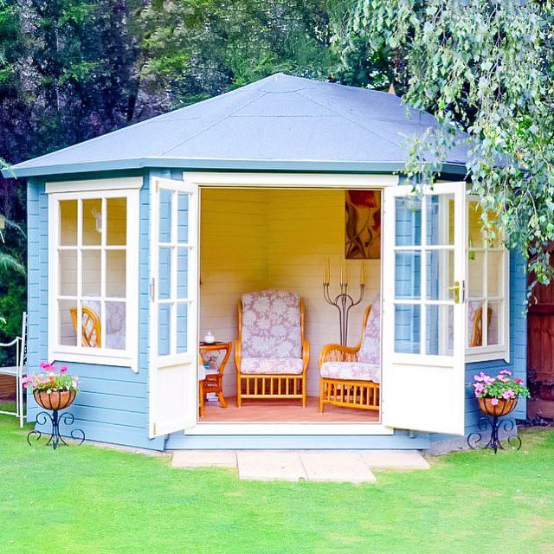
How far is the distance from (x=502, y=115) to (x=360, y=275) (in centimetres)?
345

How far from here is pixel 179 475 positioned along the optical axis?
588 cm

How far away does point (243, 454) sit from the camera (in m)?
6.49

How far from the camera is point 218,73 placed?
1205cm

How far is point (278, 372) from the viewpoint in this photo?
7.90 meters

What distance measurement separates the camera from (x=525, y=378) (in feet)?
23.9

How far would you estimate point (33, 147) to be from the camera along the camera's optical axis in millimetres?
10750

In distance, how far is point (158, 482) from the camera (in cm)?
571

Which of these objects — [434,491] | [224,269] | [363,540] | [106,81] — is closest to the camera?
[363,540]

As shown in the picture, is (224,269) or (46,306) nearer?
(46,306)

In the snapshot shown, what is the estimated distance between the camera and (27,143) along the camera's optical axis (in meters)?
10.7

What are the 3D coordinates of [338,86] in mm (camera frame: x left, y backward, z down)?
(-577, -8266, -1771)

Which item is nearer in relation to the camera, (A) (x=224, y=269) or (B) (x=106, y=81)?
(A) (x=224, y=269)

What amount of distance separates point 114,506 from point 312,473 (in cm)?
142

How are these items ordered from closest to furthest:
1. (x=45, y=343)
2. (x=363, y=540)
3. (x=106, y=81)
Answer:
(x=363, y=540)
(x=45, y=343)
(x=106, y=81)

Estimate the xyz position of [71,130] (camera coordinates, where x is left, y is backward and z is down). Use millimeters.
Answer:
(2597, -11203, -1853)

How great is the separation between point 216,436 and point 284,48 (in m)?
6.63

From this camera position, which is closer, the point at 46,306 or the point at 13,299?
the point at 46,306

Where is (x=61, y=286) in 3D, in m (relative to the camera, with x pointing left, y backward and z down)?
(1.74, -7.16, 0.07)

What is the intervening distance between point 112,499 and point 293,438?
5.58ft

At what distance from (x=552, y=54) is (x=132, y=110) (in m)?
6.94

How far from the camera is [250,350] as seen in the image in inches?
332

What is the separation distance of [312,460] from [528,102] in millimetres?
2853
